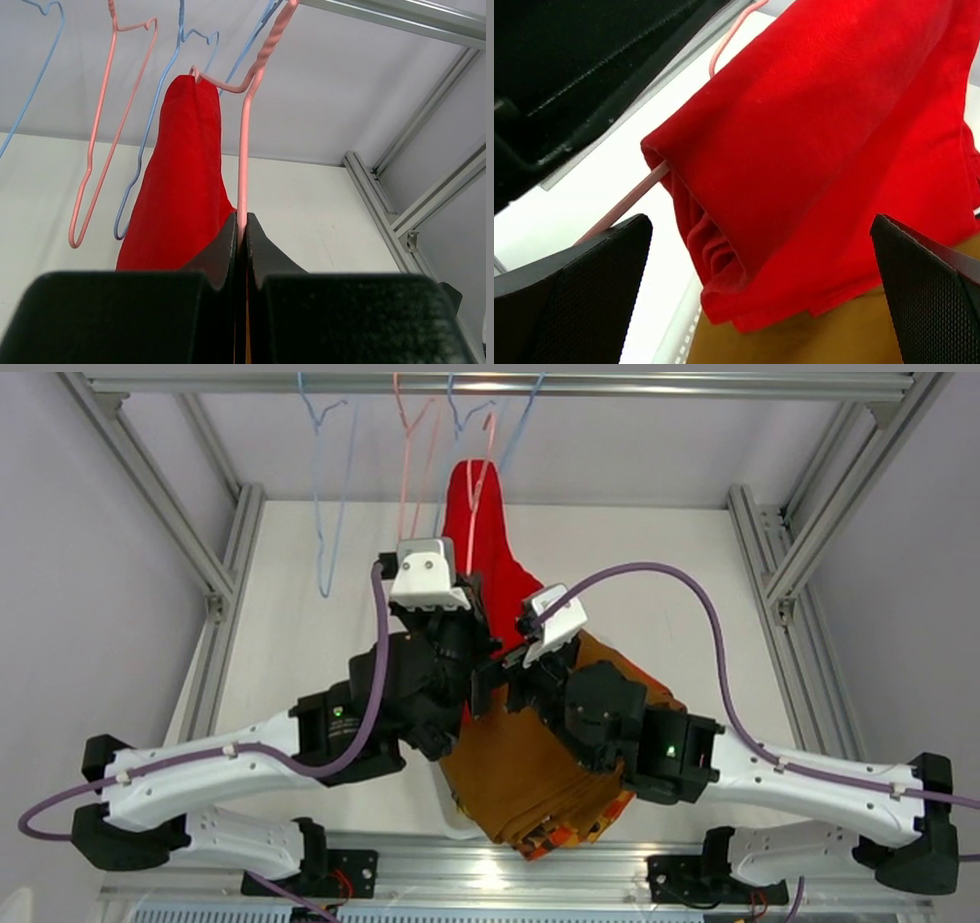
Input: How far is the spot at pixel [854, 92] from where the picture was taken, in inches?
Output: 7.2
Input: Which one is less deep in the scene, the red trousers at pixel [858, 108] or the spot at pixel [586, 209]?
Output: red trousers at pixel [858, 108]
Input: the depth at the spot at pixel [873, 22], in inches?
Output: 7.3
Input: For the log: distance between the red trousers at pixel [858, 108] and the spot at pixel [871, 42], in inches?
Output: 1.3
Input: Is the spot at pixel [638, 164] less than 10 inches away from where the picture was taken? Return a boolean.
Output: False
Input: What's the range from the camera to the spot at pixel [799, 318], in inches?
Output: 11.8
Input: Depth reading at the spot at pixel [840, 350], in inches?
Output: 10.8
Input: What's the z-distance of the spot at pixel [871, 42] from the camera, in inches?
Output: 7.3
